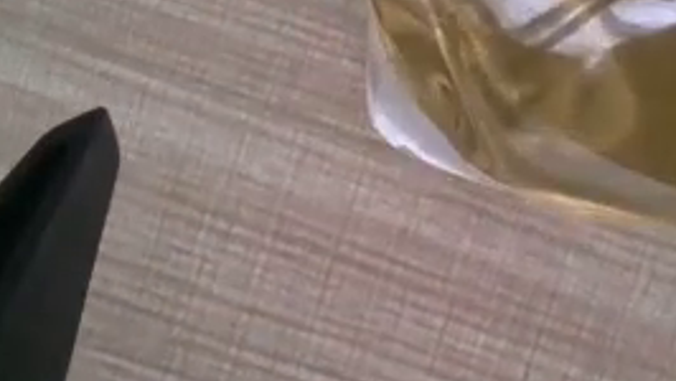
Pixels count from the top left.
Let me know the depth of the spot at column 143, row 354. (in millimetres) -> 202 millimetres
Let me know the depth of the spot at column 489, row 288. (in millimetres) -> 199 millimetres
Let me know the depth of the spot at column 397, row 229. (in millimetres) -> 199 millimetres
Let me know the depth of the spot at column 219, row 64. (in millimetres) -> 200 millimetres
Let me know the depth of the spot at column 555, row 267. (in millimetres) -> 198 millimetres
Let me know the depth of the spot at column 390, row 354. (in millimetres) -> 200 millimetres
